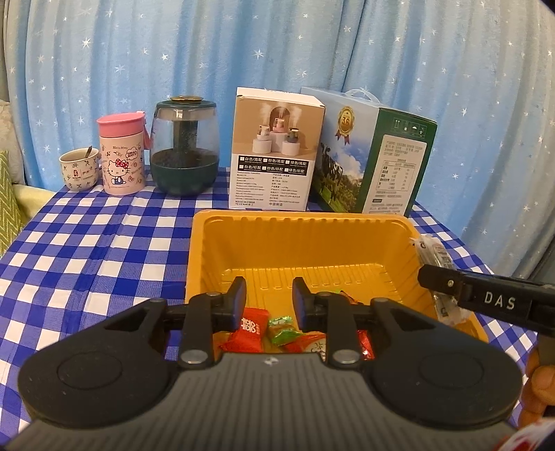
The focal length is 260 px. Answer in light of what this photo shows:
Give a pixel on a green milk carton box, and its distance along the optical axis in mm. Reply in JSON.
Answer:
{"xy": [375, 155], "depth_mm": 322}

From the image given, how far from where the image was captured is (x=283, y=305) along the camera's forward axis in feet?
0.866

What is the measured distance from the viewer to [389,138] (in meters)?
0.312

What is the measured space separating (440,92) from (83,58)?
41.77 inches

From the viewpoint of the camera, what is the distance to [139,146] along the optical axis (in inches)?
15.91

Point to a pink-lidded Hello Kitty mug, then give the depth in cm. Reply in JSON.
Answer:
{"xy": [121, 155], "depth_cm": 38.1}

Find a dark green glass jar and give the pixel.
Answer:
[185,146]

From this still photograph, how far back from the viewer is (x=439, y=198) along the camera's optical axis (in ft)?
2.370

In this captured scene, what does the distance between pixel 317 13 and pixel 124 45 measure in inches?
20.81

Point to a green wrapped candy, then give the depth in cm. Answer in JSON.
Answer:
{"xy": [282, 329], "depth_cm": 22.5}

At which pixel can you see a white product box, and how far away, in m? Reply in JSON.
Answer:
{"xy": [274, 153], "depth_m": 0.384}

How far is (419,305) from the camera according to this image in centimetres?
25.7

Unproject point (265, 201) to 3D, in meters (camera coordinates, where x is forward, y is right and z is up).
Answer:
(0.427, -0.008, 0.030)

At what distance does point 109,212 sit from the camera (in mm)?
361

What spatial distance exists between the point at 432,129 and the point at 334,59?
1.134ft

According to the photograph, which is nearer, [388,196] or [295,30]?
[388,196]

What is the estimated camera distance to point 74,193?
39.0cm

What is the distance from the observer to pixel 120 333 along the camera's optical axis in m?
0.063

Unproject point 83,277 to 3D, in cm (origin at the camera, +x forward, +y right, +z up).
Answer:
(24.2, -22.1, -6.8)

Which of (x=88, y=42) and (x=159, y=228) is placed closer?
(x=159, y=228)

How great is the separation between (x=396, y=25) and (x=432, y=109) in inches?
10.49

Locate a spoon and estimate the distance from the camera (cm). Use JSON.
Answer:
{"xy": [88, 152], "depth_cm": 36.8}

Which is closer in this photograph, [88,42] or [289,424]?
[289,424]
